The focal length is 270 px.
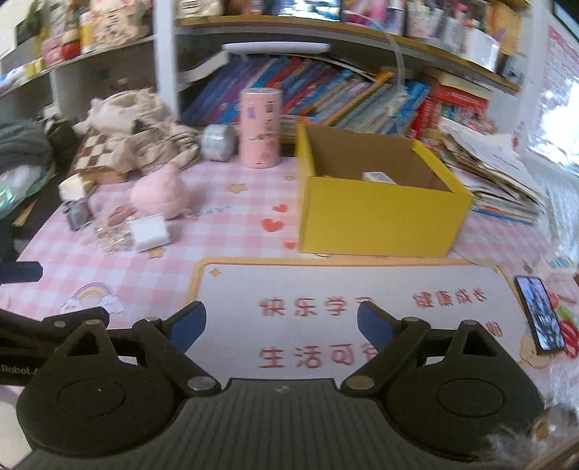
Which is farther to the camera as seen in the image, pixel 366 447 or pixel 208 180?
pixel 208 180

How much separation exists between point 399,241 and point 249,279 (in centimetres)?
21.7

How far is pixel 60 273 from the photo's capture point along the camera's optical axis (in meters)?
0.312

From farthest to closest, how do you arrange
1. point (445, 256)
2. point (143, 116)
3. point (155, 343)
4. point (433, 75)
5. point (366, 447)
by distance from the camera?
point (433, 75) > point (143, 116) > point (445, 256) > point (155, 343) > point (366, 447)

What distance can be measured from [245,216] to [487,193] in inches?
21.24

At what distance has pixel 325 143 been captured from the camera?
48.4 cm

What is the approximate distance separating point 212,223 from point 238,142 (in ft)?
0.991

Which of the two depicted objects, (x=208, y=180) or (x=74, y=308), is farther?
(x=208, y=180)

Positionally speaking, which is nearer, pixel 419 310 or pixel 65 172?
pixel 419 310

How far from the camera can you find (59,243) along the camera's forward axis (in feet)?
1.182

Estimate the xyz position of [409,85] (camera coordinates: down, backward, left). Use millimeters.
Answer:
(-429, -596, -361)

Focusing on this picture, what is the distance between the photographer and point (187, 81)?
53.9cm

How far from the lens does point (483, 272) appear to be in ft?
1.192

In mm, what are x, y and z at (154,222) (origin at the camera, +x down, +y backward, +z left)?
(-25, -360, 180)

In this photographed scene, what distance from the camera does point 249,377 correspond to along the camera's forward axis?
0.241 metres

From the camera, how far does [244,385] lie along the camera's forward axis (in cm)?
5.6

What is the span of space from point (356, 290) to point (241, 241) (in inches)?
6.91

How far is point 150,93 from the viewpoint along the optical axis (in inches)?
20.86

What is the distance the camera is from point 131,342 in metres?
0.075

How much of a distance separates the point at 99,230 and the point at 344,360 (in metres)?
0.407

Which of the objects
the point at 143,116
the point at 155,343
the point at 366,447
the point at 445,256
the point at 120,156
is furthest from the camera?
the point at 143,116

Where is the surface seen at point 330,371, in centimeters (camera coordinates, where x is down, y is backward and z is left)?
(13.3, -25.0, -5.2)

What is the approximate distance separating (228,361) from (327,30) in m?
0.687
